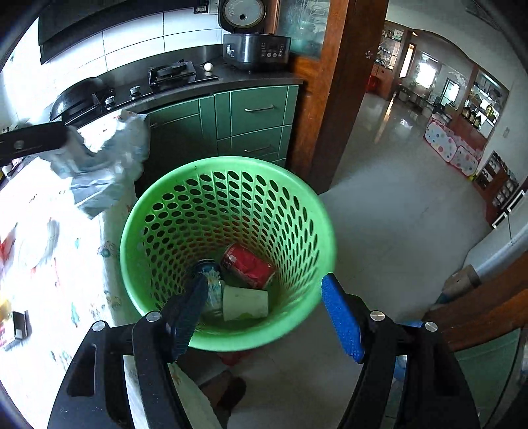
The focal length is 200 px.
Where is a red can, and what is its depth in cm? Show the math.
Position in the image: (255, 271)
Endpoints: (224, 252), (270, 281)
Apparent size = sqrt((270 - 224)**2 + (281 - 252)**2) = 54 px
Physical size ~ 11.1 cm
Depth = focal length * physical size / apparent size = 200 * 11.1 / 54 = 41.1 cm
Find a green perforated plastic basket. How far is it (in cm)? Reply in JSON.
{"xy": [208, 204], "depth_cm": 36.1}
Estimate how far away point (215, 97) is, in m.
0.625
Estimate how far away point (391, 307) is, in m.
0.936
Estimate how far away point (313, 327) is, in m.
0.866
